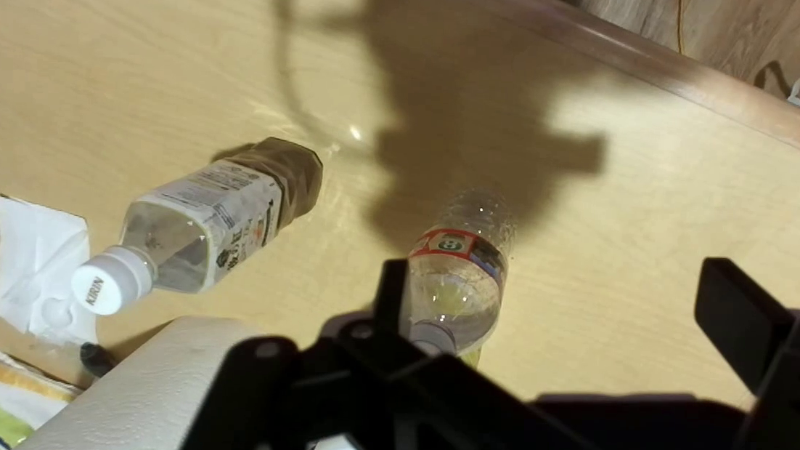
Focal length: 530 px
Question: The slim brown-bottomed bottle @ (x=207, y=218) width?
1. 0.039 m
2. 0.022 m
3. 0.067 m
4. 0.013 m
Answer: 3.

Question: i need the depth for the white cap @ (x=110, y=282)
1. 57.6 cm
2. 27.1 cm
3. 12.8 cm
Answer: 2.

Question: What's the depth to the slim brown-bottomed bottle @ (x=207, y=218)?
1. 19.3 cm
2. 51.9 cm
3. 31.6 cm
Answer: 3.

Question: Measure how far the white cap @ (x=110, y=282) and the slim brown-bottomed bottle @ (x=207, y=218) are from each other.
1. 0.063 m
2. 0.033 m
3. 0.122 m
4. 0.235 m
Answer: 1.

